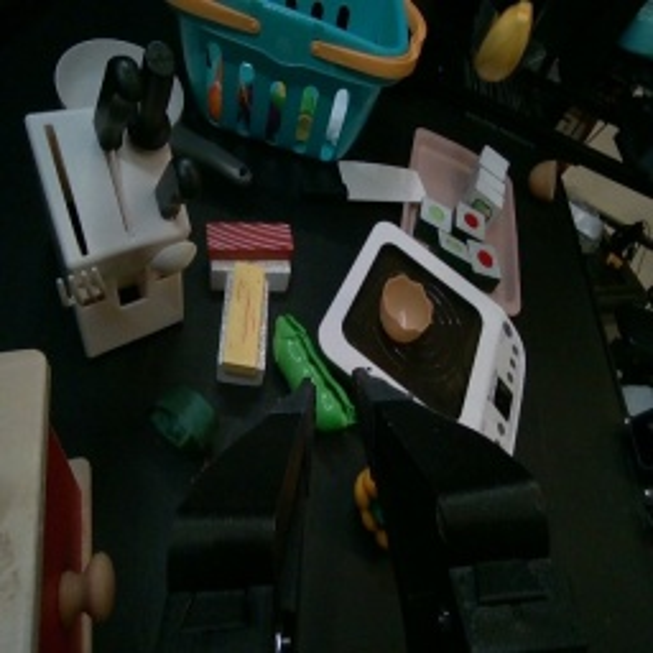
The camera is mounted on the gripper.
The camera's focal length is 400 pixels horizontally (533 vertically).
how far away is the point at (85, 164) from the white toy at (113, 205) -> ~20 mm
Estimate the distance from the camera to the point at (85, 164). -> ~205 mm
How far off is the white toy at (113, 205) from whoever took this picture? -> ~211 mm
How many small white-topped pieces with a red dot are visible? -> Two
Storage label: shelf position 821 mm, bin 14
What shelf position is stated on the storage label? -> 821 mm
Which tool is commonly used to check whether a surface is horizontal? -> A spirit level
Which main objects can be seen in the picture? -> Basket, knife block, cooktop, eggshell, green pod, pink tray, sushi pieces
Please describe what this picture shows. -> A black two-fingered gripper reaches over a dark surface scattered with toy food and kitchen items.
